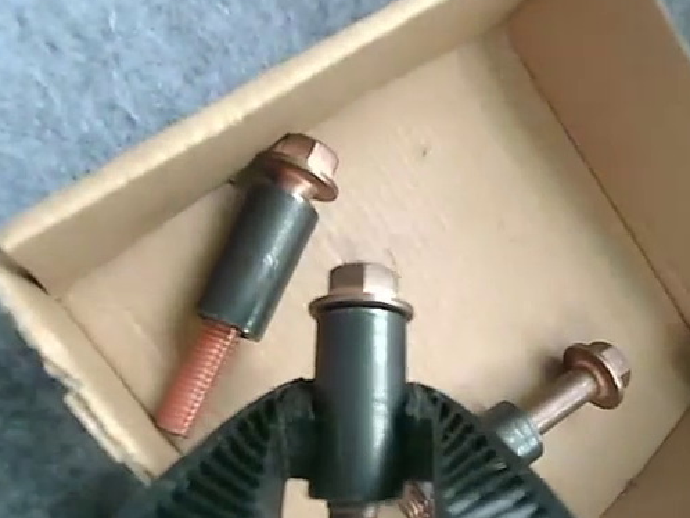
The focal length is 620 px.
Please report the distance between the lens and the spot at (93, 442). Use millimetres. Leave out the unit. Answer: 143
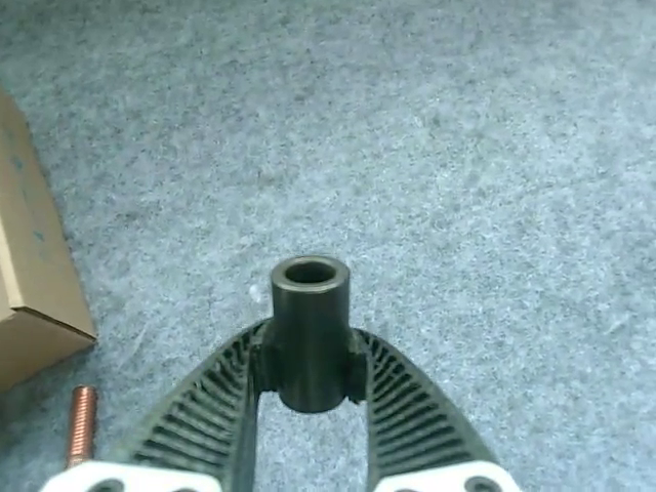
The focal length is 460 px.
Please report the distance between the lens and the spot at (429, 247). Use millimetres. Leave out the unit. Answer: 215
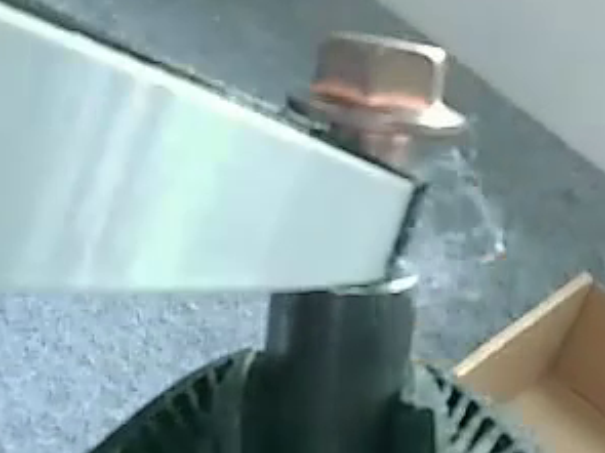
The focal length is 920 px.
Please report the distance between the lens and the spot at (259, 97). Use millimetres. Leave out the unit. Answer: 508
